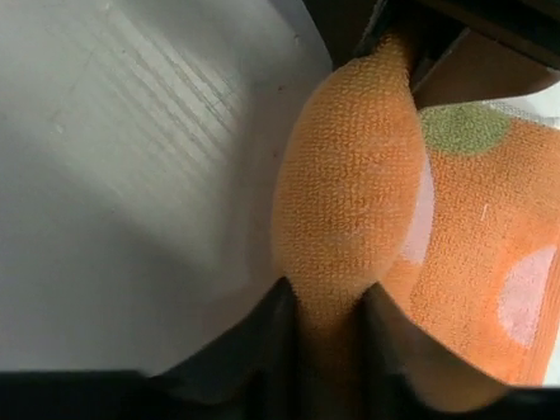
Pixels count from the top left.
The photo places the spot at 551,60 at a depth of 3.2 inches.
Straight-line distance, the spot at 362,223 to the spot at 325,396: 1.9 inches.
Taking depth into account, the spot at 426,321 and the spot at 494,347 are 1.5 inches apart.
